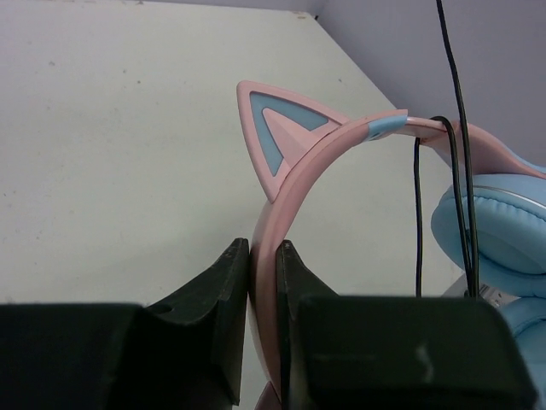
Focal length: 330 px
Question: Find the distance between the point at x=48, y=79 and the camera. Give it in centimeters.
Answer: Around 42.1 centimeters.

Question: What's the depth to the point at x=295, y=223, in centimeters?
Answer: About 44.7 centimeters from the camera.

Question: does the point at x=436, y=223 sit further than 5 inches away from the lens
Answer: Yes.

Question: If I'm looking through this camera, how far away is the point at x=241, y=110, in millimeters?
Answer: Looks like 140 millimeters.

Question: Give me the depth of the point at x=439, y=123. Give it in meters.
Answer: Approximately 0.172 meters.

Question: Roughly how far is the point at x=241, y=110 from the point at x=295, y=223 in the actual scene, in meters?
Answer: 0.316 meters

